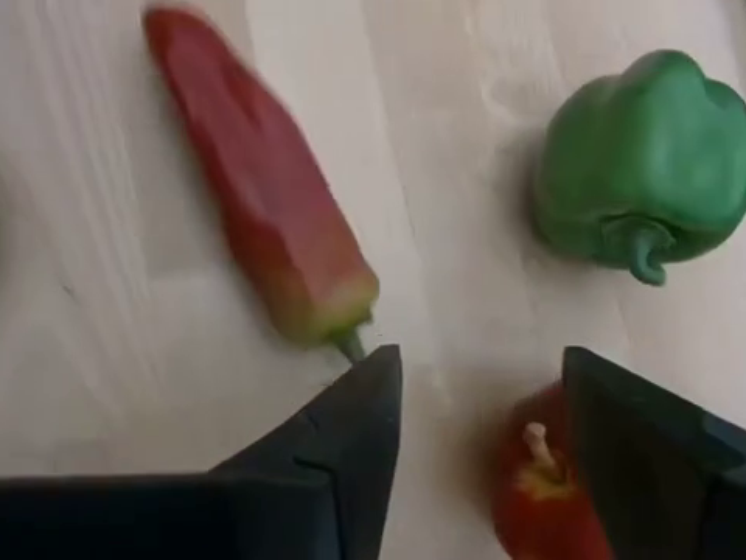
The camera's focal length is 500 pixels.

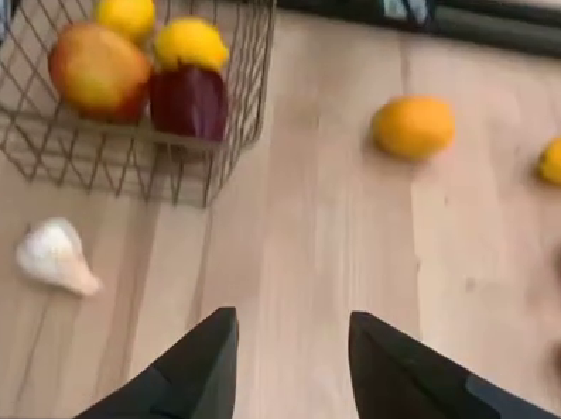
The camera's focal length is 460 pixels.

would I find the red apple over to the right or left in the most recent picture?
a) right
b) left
b
